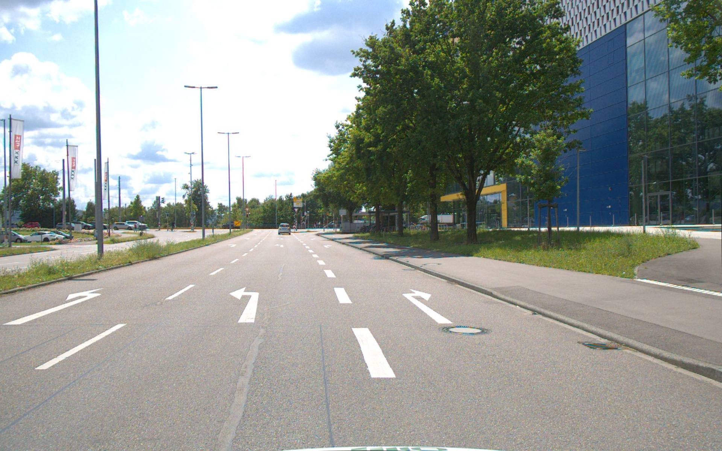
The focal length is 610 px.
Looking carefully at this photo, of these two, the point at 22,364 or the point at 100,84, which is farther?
the point at 100,84

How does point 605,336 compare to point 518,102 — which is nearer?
point 605,336

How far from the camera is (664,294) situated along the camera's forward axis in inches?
466

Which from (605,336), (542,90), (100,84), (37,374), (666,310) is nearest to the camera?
(37,374)

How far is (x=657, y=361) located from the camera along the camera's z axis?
7.09m

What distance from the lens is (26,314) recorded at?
33.8 feet

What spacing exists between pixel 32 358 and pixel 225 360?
226 centimetres

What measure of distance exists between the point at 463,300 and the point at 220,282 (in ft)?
22.4

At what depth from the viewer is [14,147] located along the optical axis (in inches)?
2148

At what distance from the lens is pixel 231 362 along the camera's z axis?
6660mm

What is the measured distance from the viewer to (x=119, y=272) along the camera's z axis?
62.9 ft

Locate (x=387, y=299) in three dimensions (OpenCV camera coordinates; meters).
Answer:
(0.42, 1.55, 12.77)

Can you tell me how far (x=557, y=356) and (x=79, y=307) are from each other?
8.55 m

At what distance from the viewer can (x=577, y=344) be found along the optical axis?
8149 mm

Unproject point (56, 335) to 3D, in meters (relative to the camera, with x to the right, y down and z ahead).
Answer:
(-4.27, 1.49, 8.37)

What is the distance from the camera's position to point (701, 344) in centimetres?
750

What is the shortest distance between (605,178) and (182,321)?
47.0 metres

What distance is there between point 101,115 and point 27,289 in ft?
33.2

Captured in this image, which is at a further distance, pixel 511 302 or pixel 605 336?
pixel 511 302

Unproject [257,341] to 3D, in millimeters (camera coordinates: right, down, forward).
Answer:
(-1453, 1509, 8037)

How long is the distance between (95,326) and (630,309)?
28.4 feet

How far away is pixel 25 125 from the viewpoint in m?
55.5

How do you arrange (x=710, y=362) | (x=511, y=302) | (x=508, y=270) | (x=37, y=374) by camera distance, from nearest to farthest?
(x=37, y=374) → (x=710, y=362) → (x=511, y=302) → (x=508, y=270)
